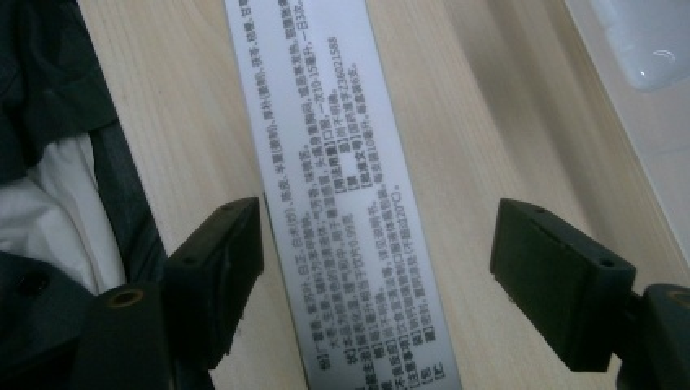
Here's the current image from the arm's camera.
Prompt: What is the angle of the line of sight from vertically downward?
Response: around 5°

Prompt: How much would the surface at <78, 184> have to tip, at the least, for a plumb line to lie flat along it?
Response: around 73°

